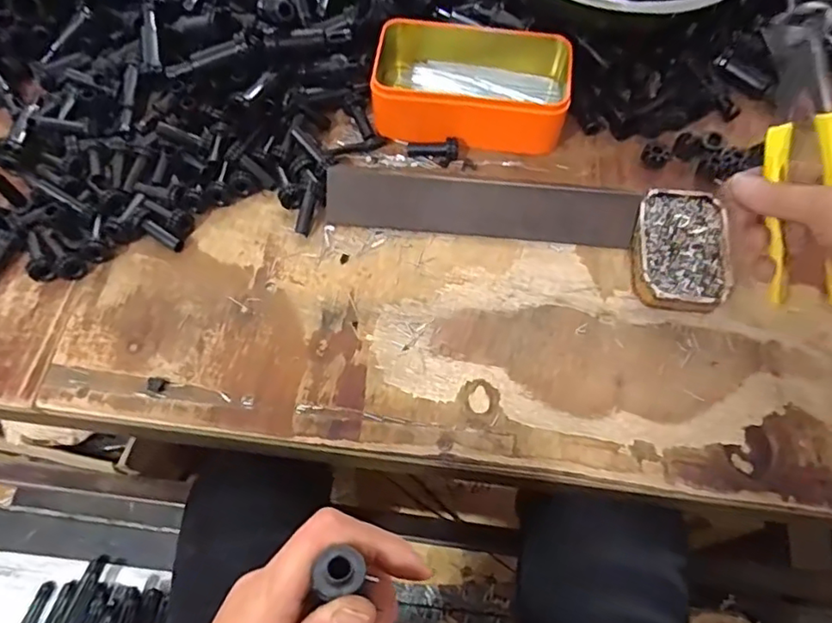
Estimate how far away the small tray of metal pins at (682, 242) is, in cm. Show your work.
Endpoints: (681, 190), (681, 310)
Physical size ≈ 8.4 cm
Size in the image = 310 - 190 = 120 px
Focal length ≈ 600 px
Distance = focal length * physical size / size in the image = 600 * 8.4 / 120 = 42.0 cm
